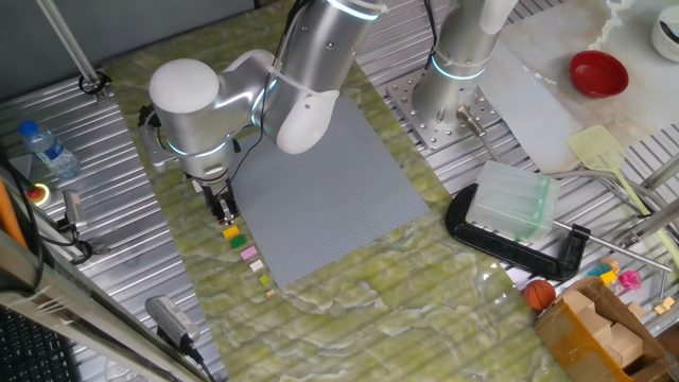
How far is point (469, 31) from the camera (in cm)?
96.6
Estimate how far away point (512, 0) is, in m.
0.91
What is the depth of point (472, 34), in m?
0.97
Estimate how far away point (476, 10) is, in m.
0.91
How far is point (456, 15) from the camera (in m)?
0.97
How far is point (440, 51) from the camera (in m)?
1.05
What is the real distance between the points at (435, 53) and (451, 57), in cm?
5.2
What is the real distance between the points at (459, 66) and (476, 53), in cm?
4.7
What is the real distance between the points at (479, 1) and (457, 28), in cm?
9.1
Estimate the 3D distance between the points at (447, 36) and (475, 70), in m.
0.11
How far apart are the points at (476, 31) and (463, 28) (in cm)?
2.8
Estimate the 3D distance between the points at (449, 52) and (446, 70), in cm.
5.1
